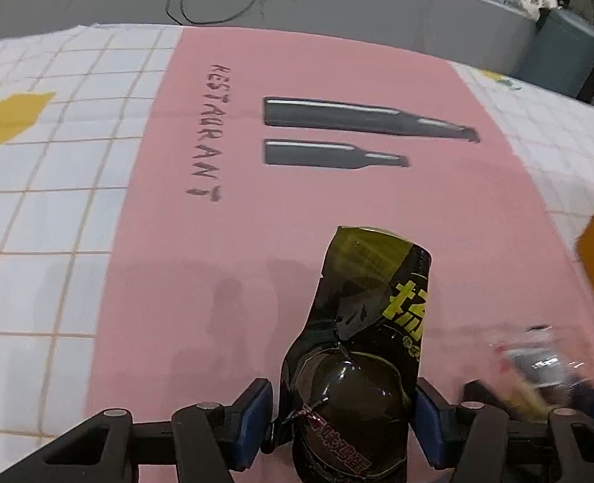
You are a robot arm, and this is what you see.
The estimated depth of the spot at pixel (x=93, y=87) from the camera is 307 millimeters.
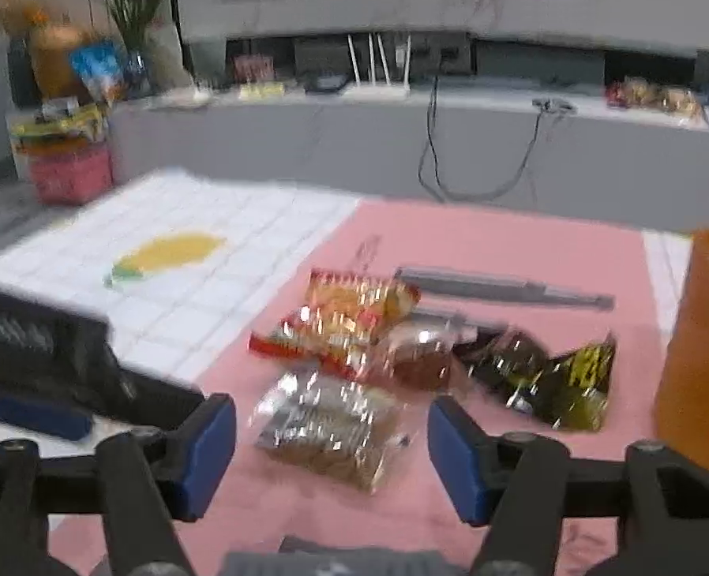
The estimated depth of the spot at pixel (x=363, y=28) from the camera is 1736 millimeters.
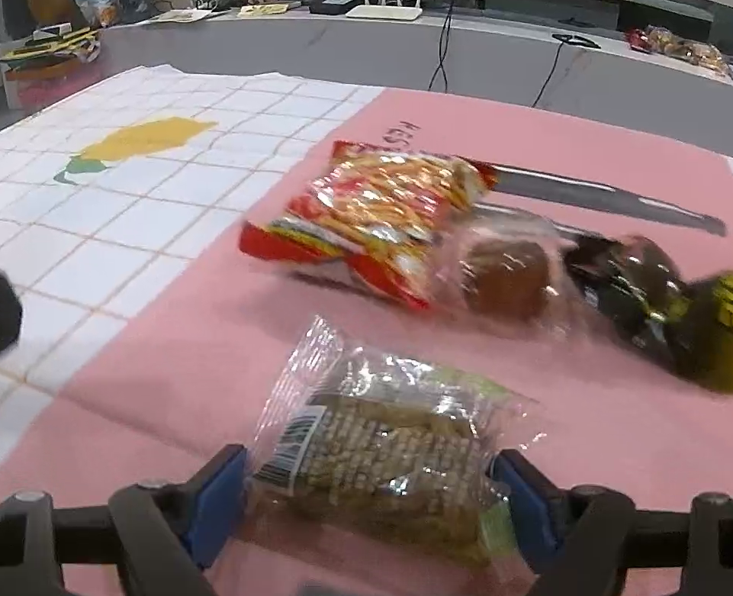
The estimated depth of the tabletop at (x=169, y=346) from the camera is 206 millimeters.
